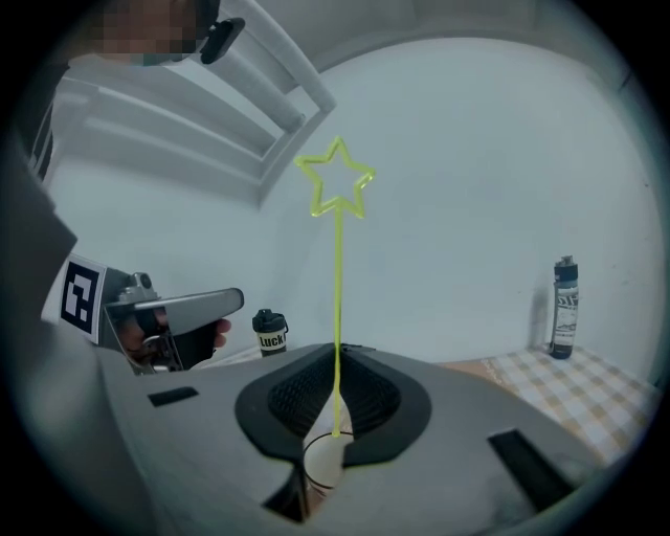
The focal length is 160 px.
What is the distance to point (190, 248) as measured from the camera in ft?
1.598

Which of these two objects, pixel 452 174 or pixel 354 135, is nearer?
pixel 452 174

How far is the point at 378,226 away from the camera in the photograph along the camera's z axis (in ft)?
1.611

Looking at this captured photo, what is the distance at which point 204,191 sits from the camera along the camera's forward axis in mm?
543

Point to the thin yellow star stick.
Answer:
(337, 283)

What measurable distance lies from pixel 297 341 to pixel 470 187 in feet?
2.767

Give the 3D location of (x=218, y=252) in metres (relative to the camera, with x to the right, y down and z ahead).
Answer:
(-0.505, -0.056, 0.590)

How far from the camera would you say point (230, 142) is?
0.642 meters

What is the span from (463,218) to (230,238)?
89.5 centimetres

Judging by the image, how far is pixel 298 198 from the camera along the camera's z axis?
65.0cm

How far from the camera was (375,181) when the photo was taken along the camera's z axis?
0.498m

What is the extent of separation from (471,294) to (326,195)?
0.595 m

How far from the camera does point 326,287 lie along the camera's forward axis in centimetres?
57.4

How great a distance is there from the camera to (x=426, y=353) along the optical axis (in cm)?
40.5

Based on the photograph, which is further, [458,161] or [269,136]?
[269,136]

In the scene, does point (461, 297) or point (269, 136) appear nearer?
point (461, 297)

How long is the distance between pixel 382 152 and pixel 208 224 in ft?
2.474

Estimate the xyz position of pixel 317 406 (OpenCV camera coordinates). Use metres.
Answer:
(-0.011, 0.089, 0.080)
